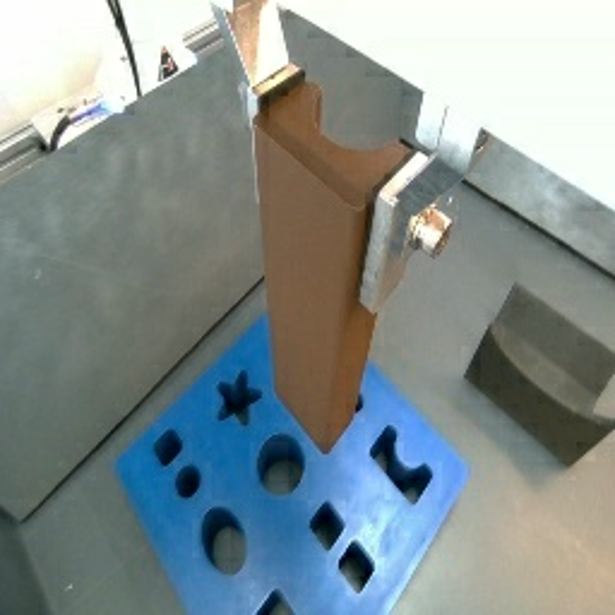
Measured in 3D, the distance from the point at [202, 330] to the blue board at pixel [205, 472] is 15.2 cm.
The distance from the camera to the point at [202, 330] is 45.0 cm.
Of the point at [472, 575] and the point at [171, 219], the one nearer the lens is the point at [472, 575].
